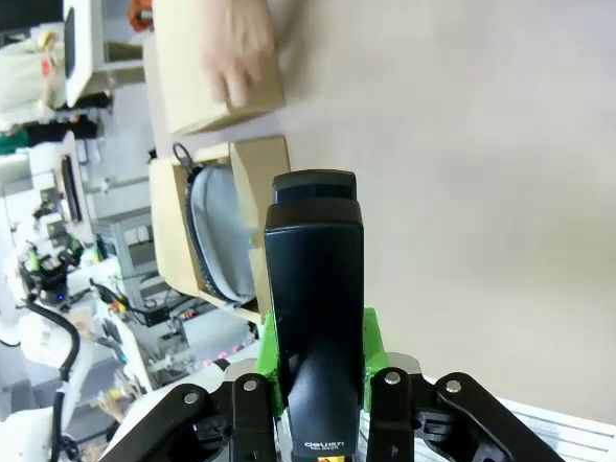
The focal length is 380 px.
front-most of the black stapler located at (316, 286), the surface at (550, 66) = the black stapler located at (316, 286)
